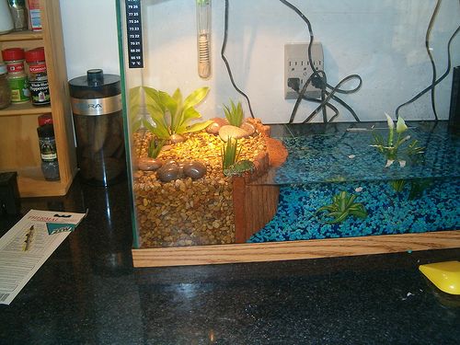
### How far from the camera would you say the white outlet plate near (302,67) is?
148.5 cm, roughly.

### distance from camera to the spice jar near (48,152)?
Depth: 159.2 cm.

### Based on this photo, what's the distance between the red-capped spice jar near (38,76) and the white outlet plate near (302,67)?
52.0 cm or so.

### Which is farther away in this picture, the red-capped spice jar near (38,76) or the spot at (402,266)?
The red-capped spice jar near (38,76) sits farther back.

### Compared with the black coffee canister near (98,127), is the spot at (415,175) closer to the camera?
yes

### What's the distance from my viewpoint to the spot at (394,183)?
The depth is 131.7 cm.

